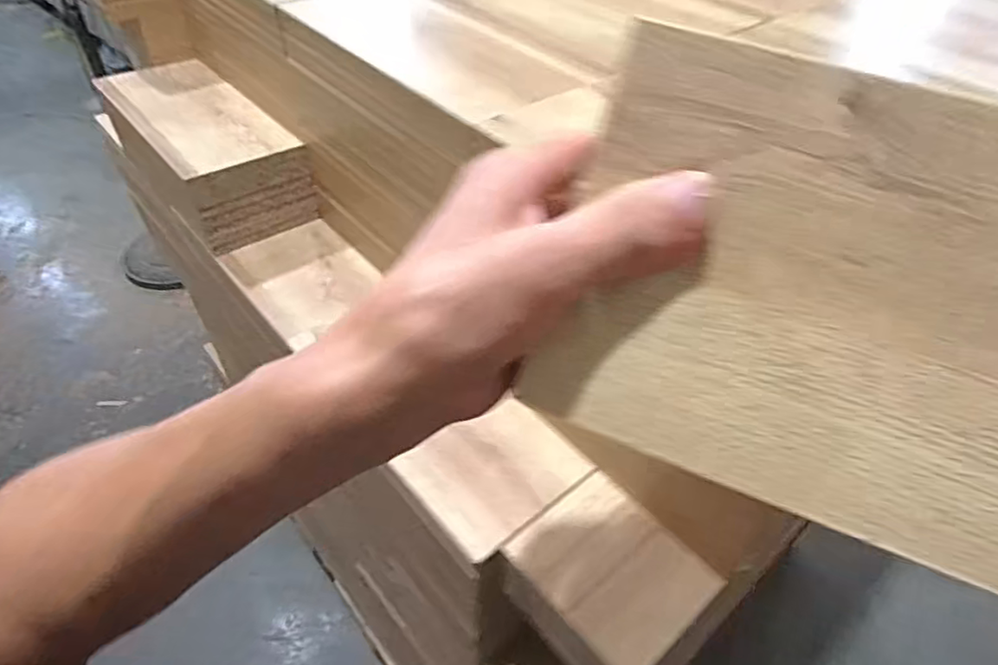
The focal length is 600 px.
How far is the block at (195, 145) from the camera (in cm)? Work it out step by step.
Opposite edges: (138, 70), (283, 232)
Actual span ~ 27.3 cm
Apparent span = sqrt((283 - 138)**2 + (232 - 70)**2) = 217 px
Depth = focal length * actual span / apparent span = 600 * 27.3 / 217 = 75.5 cm
